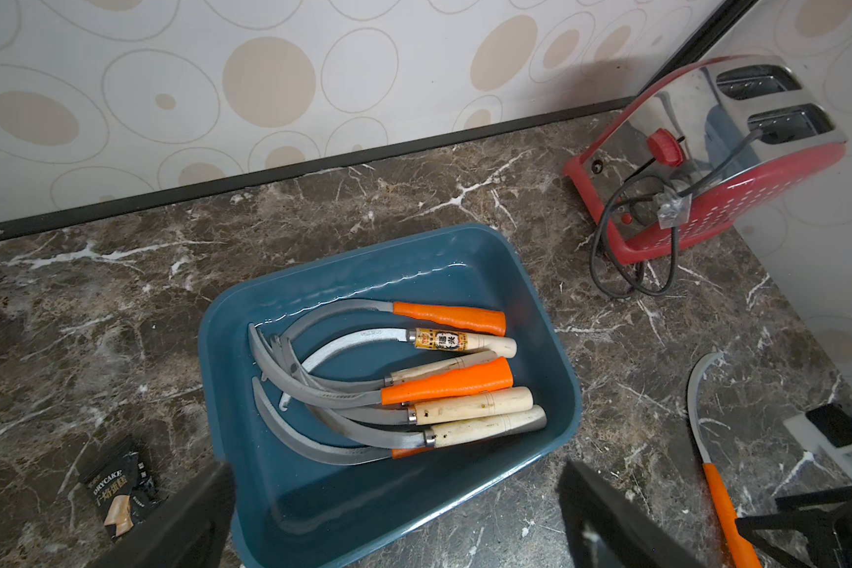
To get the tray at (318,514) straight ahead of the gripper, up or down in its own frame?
Down.
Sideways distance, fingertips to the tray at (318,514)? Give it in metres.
Left 0.078 m.
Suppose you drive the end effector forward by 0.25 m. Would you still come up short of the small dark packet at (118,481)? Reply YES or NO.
NO.
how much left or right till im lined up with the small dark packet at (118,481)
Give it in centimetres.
Left 25.0 cm.
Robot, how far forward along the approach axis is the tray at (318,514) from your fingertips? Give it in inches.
5.3 in.
